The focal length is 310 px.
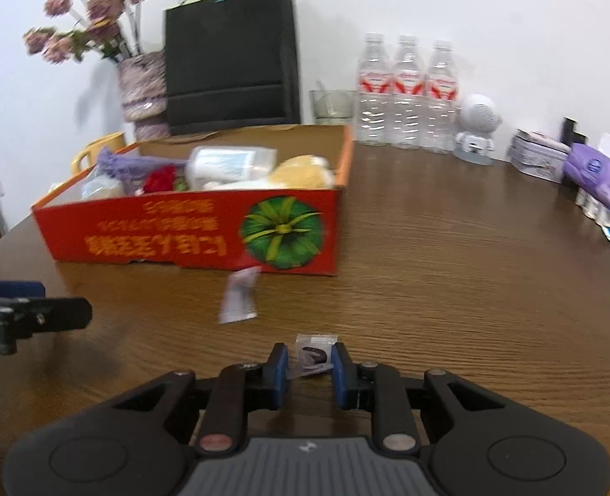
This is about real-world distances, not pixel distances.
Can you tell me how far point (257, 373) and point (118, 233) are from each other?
8.43 inches

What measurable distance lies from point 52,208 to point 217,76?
39.4 cm

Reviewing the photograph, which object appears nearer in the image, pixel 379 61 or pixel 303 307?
pixel 303 307

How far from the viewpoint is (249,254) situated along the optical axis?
232mm

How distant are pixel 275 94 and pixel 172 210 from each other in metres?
0.37

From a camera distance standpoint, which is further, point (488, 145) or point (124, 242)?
point (488, 145)

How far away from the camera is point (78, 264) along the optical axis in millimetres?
270

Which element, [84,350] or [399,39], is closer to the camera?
[84,350]

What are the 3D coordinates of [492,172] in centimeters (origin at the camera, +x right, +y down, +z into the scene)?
(32.7, -14.0, 46.7)

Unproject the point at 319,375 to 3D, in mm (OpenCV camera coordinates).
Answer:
(8, 65, 150)

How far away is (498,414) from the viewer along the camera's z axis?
0.06 metres

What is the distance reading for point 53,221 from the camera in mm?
245

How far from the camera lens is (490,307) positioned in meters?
0.20

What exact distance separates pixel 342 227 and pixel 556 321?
0.692 ft

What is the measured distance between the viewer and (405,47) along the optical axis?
0.47 metres

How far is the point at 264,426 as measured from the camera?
13.7 cm

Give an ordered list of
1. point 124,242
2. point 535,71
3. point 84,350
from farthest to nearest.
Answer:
point 535,71 > point 124,242 > point 84,350

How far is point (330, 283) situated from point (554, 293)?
19.9cm

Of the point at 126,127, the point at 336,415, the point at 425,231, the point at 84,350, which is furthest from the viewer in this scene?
the point at 126,127

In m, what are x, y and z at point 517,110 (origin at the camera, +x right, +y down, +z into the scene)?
(0.431, -0.297, 0.489)

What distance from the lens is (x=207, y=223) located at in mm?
220

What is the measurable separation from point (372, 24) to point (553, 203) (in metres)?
0.46

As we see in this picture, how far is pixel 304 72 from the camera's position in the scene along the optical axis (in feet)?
1.88
